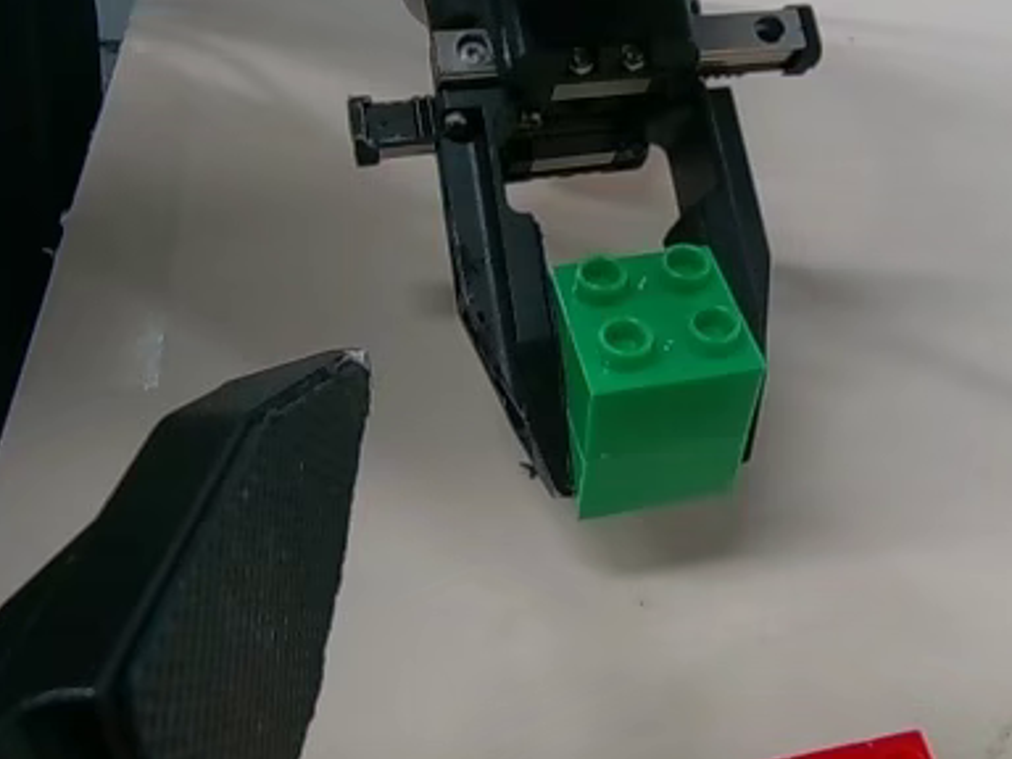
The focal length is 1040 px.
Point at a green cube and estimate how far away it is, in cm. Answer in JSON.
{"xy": [662, 359], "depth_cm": 17.1}
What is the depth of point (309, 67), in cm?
32.1
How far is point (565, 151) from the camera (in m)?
0.22
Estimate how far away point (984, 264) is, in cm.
28.2
